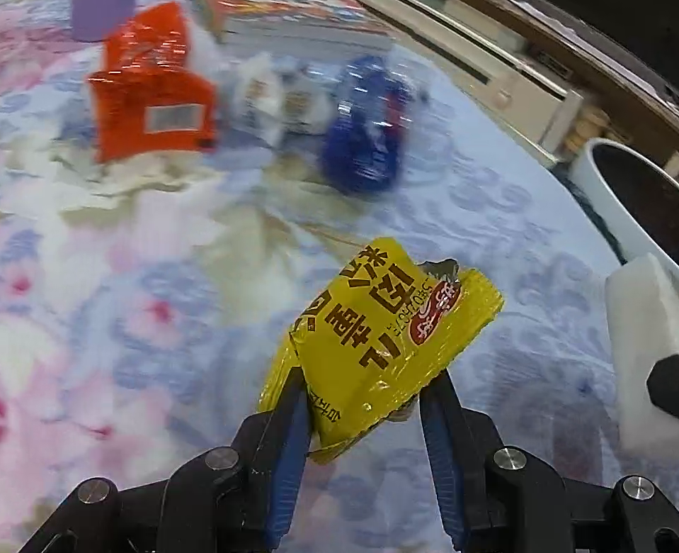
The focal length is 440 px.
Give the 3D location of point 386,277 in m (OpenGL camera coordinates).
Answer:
(0.012, 0.000, -0.108)

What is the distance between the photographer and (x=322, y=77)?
0.756 feet

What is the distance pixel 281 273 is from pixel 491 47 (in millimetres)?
1330

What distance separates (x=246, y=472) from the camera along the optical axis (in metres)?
0.076

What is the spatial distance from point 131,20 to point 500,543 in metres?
0.266

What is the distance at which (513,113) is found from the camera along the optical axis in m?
1.222

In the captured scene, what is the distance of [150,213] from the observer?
0.593ft

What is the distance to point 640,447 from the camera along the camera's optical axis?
0.352 ft

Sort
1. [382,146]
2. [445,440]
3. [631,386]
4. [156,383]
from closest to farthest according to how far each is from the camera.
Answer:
[445,440] → [631,386] → [156,383] → [382,146]

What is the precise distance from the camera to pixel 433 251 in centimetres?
21.2

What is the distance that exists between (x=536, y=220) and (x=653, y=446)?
17.0cm

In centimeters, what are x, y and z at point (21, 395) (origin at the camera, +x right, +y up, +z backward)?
(-11.4, -4.2, -12.2)

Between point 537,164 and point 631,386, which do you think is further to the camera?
point 537,164

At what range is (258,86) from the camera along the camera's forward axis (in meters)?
0.211

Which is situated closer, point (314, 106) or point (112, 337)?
point (112, 337)

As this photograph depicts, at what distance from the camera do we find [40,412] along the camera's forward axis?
121 mm

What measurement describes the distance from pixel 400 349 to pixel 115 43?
0.685 ft

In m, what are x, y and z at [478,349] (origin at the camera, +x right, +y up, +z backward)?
(0.061, -0.032, -0.183)

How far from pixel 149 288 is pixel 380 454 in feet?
0.351

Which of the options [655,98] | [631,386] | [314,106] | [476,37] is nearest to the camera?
[631,386]

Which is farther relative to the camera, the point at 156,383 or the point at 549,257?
the point at 549,257

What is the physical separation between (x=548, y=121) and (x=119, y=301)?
1315 mm

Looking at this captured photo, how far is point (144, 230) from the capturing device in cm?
17.5
